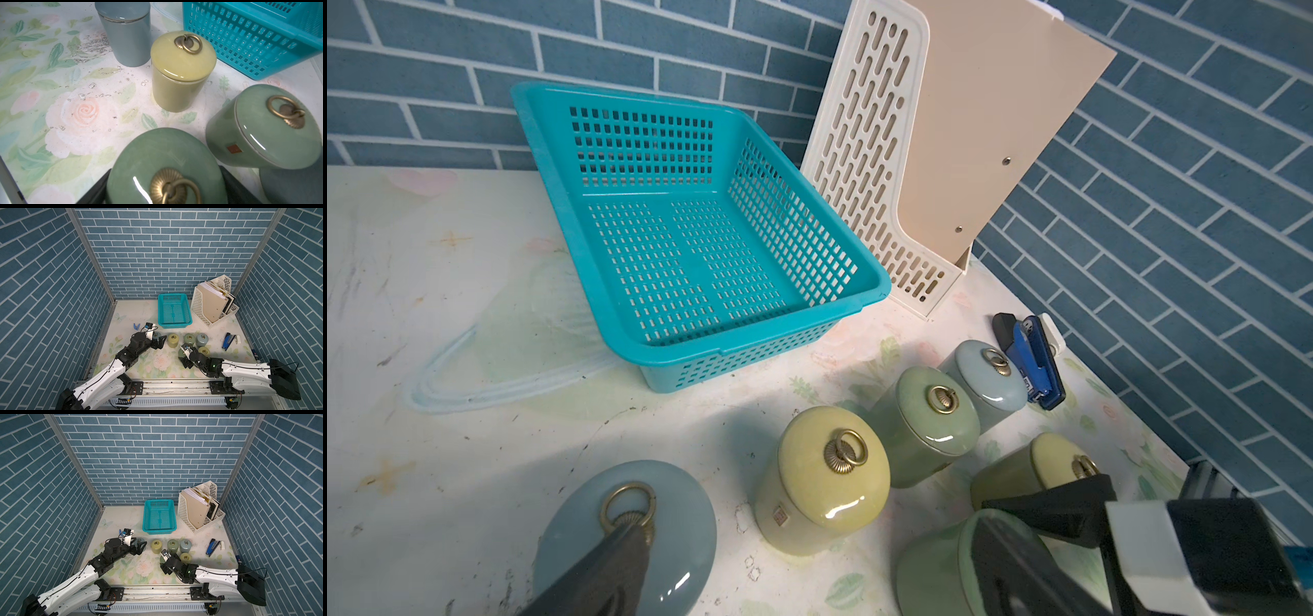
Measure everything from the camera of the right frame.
Along where the gripper points, the separation between its tips and the teal basket @ (550, 176) is 23.8 cm.
Along the gripper's pointing direction, the grey-blue canister @ (668, 512) lies ahead of the fingertips by 5.4 cm.
Measured against the claw, the grey-blue canister @ (668, 512) lies left.
The arm's lateral step to align the jaws with the teal basket @ (550, 176) is 20.9 cm left.
